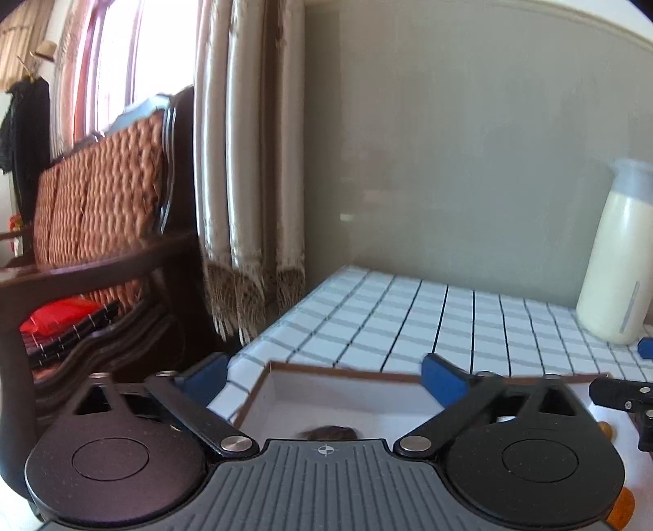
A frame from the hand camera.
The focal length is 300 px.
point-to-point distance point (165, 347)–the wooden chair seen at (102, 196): 48.3 cm
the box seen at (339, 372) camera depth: 23.6 cm
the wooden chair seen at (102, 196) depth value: 66.6 cm
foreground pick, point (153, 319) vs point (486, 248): Point (486, 248)
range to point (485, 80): 38.1 cm
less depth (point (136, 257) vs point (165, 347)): Point (136, 257)
